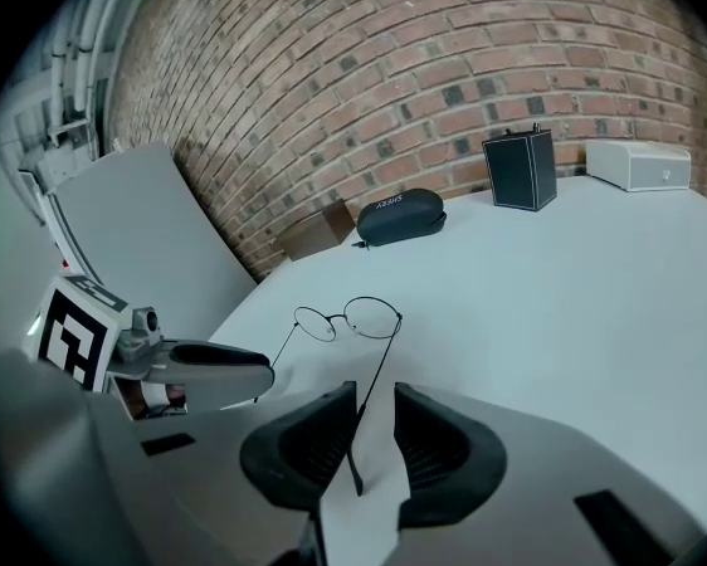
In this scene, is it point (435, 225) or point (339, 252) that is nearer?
point (435, 225)

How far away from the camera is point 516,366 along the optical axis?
9.7 cm

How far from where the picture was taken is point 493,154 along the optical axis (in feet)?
0.725

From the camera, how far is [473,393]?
0.334 feet

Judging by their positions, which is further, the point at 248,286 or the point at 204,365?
the point at 248,286

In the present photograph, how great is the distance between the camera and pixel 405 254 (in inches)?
11.55

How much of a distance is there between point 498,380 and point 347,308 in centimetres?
19.0

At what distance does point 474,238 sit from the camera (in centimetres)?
23.7

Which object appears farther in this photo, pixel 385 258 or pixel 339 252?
pixel 339 252

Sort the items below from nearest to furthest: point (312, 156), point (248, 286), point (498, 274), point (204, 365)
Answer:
point (204, 365) → point (498, 274) → point (312, 156) → point (248, 286)

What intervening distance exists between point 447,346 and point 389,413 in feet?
0.232

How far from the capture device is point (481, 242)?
0.224 meters

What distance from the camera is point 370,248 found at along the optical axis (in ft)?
1.245

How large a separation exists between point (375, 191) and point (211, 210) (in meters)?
0.789

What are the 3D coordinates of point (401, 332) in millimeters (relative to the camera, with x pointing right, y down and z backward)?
(47, 49, -176)

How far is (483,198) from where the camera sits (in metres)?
0.335

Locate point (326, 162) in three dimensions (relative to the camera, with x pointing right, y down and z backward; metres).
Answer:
(-0.081, -0.336, -0.487)

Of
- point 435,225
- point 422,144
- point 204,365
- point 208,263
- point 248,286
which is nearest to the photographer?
point 204,365

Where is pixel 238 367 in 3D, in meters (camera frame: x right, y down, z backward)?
(-0.098, 0.069, -0.140)

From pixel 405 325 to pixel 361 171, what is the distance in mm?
450

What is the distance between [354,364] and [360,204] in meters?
0.475

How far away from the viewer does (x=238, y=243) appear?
0.856 meters

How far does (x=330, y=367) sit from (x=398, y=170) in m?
0.471
